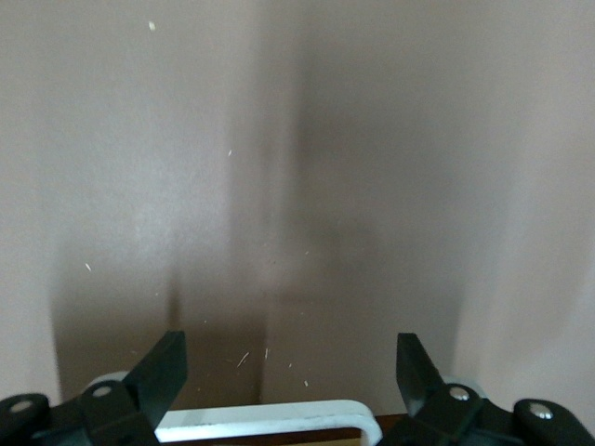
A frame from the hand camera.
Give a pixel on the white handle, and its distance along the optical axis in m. column 279, row 419, 0.178 meters
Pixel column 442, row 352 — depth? Depth: 0.358 meters.
